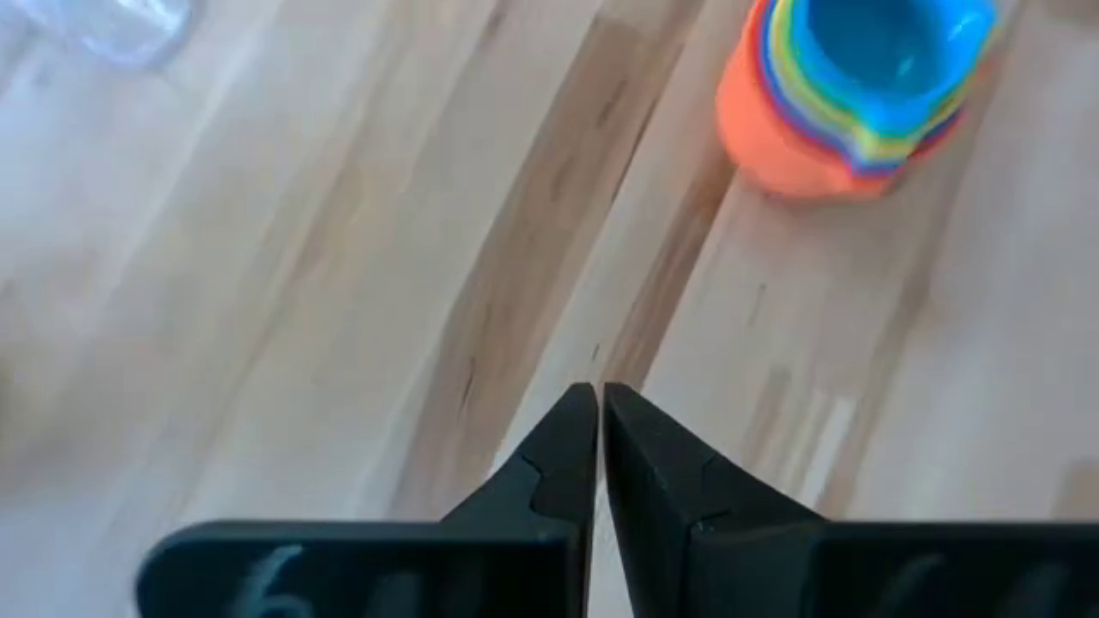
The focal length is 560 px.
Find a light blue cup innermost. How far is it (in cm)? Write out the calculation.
Location: (886, 52)
Edges: (802, 68), (972, 68)
Apparent size = 972 − 802 = 170 px
True size ≈ 5.5 cm
Depth = focal length × true size ÷ apparent size = 560 × 5.5 ÷ 170 = 18.1 cm
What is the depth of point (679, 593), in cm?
6.5
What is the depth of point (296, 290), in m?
0.240
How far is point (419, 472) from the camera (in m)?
0.233
